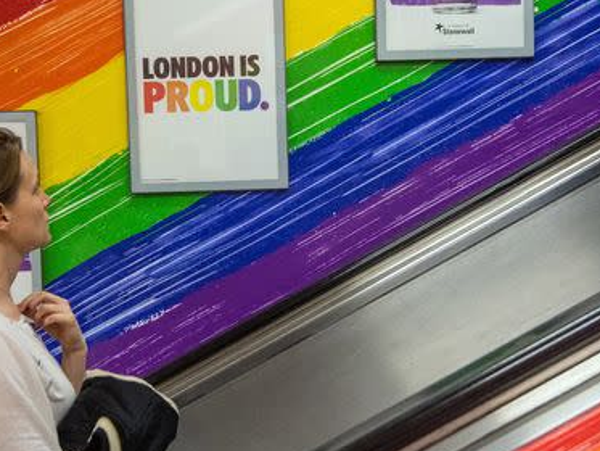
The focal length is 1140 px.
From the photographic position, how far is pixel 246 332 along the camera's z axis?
3781 mm

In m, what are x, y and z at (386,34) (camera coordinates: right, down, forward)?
(0.29, -0.63, 3.82)

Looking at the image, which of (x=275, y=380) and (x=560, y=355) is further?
(x=275, y=380)

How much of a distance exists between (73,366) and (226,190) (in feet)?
5.30

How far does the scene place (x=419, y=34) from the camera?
3.85m

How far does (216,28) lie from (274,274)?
83cm

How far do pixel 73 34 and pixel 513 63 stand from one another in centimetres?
147

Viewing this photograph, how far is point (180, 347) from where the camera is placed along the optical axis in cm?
378

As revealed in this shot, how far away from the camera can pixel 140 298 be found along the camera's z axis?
3770mm

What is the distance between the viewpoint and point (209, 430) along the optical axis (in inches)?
146

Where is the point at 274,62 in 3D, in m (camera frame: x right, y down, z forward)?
(-0.09, -0.54, 3.78)

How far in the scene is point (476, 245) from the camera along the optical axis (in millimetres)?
3812

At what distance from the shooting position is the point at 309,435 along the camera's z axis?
3730 millimetres

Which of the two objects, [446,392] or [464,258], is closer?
[446,392]

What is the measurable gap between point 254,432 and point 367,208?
0.83 metres

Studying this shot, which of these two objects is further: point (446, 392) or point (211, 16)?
point (211, 16)

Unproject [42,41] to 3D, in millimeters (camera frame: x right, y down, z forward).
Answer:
(-841, -602, 3712)

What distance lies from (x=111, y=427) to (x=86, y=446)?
0.22 ft

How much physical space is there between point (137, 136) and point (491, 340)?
1349mm

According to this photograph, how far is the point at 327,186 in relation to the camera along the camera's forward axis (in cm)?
383

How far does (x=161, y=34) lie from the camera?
374cm
